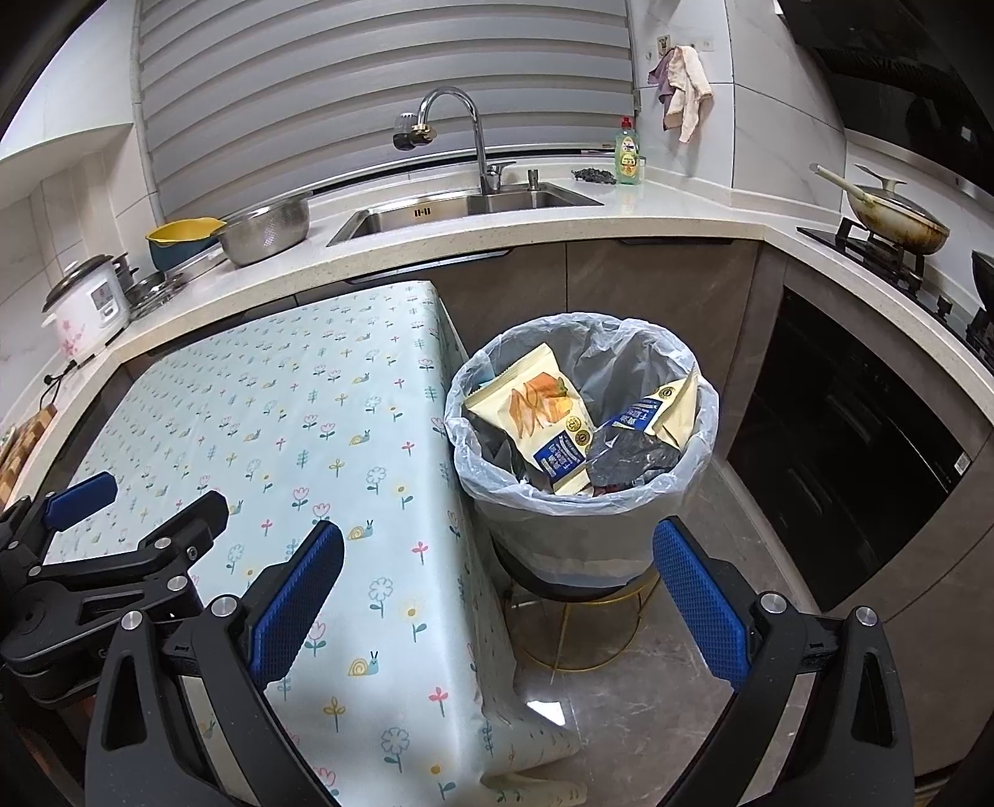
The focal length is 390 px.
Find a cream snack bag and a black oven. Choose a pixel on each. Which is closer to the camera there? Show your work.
Cream snack bag: pixel (533, 401), depth: about 37.4 cm
Black oven: pixel (823, 486), depth: about 65.7 cm
Compare the depths: 37.4 < 65.7
Closer: cream snack bag
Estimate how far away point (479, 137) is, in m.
0.829
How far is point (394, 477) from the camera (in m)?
0.287
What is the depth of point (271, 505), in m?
0.273
